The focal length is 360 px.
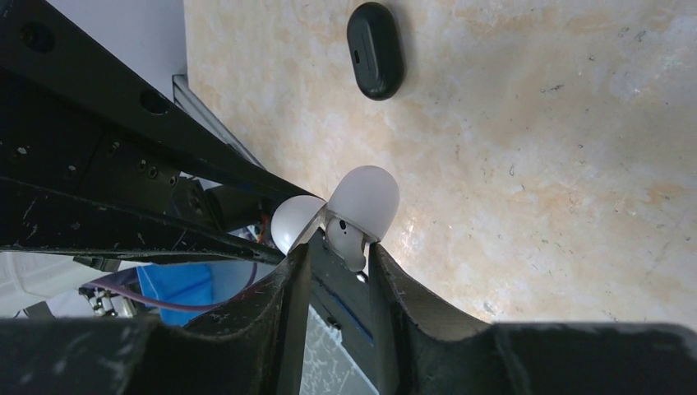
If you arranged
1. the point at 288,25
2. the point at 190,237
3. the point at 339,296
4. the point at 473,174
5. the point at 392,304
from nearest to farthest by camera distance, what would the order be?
the point at 392,304 < the point at 190,237 < the point at 473,174 < the point at 288,25 < the point at 339,296

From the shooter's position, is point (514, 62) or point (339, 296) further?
point (339, 296)

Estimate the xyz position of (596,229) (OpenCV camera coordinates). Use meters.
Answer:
(0.136, 0.016, 0.193)

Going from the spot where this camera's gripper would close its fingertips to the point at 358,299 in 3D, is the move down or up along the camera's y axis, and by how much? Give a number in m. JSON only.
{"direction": "down", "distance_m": 0.086}

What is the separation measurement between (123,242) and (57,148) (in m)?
0.038

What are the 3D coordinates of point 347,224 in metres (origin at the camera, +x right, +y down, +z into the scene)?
(-0.001, 0.009, 0.125)

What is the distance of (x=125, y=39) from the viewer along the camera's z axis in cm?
55.0

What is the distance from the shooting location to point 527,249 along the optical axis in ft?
0.742

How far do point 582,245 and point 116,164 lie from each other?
0.236 m

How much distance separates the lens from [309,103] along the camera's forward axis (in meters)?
0.355

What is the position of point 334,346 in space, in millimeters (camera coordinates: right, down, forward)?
(-17, 183, 444)

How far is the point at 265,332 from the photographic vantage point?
2.62 inches

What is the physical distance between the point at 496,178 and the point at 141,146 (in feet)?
0.651

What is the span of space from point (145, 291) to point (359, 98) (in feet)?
2.510

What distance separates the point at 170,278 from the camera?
2.392 feet

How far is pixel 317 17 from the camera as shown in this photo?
0.310 m

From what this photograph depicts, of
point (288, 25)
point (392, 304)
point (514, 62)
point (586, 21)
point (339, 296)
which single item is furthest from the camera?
point (339, 296)

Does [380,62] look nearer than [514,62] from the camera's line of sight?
No

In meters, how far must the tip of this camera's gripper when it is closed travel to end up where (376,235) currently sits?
0.028

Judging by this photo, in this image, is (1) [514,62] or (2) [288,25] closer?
(1) [514,62]

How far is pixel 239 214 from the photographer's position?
450 mm

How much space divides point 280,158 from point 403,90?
20.7 cm

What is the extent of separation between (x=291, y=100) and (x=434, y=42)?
0.185 meters

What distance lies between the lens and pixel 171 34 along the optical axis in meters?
0.585

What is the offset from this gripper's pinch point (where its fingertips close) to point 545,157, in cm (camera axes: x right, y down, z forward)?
(11.7, -4.5, 5.3)

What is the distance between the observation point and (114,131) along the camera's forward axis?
12.6 cm

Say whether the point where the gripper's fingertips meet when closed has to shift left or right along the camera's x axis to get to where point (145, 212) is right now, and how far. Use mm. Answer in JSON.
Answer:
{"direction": "left", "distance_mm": 66}
